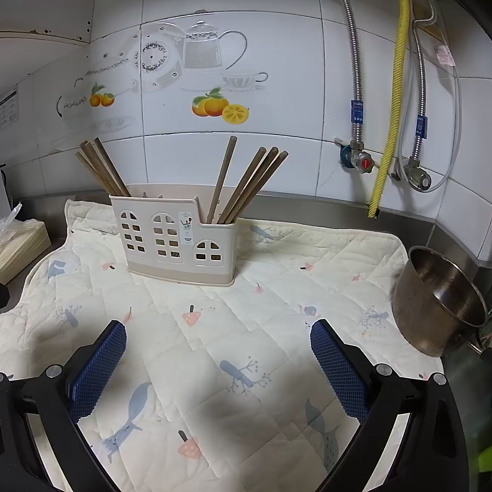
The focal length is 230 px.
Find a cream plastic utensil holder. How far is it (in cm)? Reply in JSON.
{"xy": [167, 243], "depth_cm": 33.9}
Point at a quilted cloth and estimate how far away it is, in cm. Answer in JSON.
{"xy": [218, 395], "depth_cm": 21.6}
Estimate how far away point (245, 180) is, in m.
0.244
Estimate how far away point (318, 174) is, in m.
0.377
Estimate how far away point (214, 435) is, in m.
0.177
